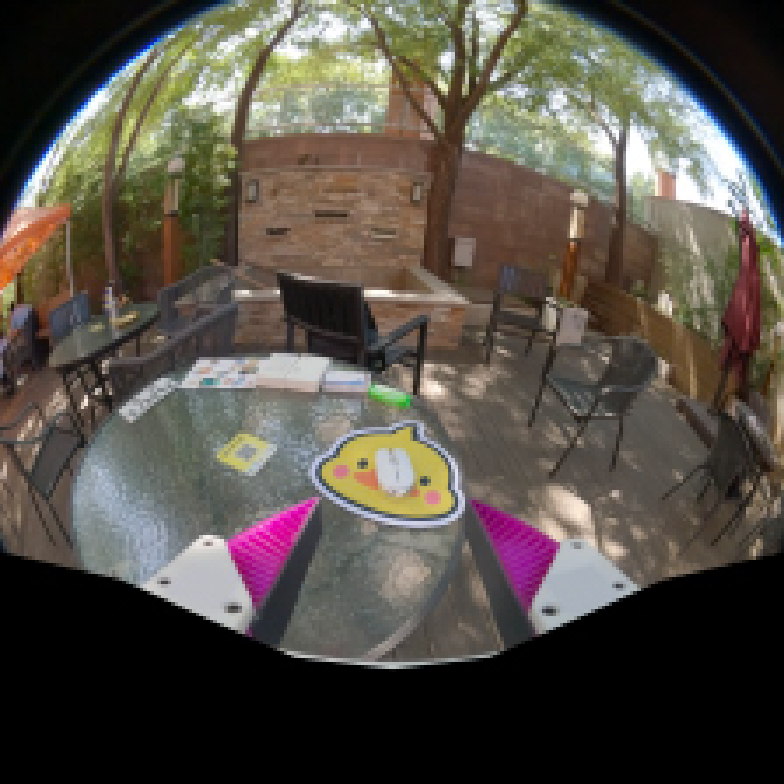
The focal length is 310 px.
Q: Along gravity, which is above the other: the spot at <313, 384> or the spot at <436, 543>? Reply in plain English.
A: Of the spot at <313, 384> and the spot at <436, 543>, the spot at <313, 384> is higher.
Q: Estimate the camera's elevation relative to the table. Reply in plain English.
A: The lens's height over the table is 0.369 m.
